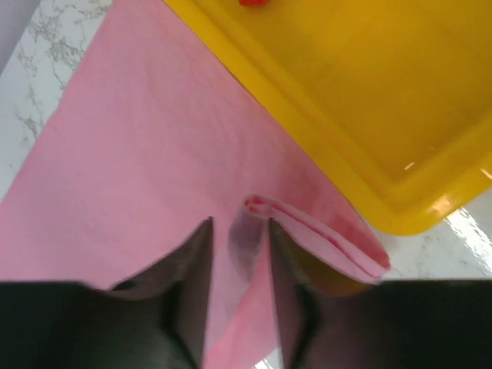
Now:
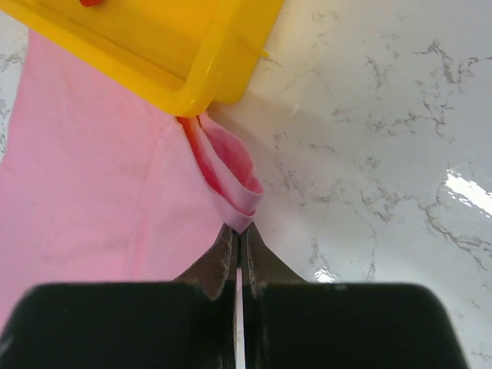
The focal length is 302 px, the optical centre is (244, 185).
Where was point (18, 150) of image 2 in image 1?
[95, 116]
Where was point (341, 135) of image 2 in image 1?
out of view
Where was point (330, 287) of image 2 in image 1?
on the gripper
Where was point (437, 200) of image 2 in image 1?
out of view
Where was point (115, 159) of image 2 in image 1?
[227, 180]
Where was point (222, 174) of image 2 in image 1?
hidden
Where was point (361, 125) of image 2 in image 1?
out of view
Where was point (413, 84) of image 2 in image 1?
out of view
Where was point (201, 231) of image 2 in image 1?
hidden
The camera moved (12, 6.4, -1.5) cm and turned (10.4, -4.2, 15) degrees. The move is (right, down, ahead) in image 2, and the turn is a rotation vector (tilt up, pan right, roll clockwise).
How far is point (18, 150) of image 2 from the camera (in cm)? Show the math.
Match in image 1: (95, 116)
Lens distortion: small
Corrected for the turn = (95, 116) rotated by (-10.4, 4.2, -15) degrees = (118, 209)
Parallax in x = 118 - 18 = 100 px
Pixels from centre = 118 - 244 = -126 px
Depth = (focal length · move right - pixels from centre · move ahead) / parallax = (302 · 12 - (-126) · (-1.5)) / 100 = (3624 - 189) / 100 = 3435 / 100 = 34.4 cm
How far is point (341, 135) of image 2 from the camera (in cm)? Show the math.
Match in image 1: out of view, so can't triangulate
Depth by eye ≈ 17.3 cm
